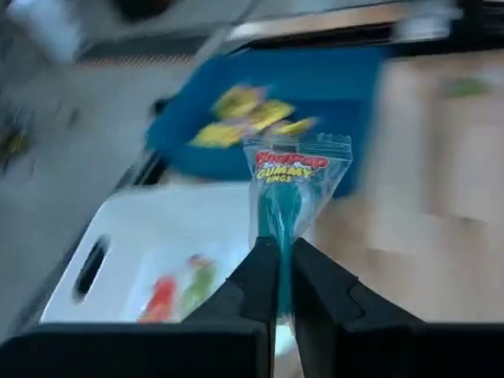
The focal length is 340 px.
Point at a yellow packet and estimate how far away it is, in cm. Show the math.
Position in the image: (239, 100)
Edge pixels: (218, 116), (256, 88)
Size in the image = √((256 - 218)² + (116 - 88)²) = 47 px
Physical size ≈ 6.8 cm
Distance = focal length · physical size / size in the image = 340 · 6.8 / 47 = 49.2 cm
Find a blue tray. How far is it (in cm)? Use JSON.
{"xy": [321, 79], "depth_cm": 45.5}
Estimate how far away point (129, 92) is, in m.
2.672
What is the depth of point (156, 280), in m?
0.341
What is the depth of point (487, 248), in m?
0.278
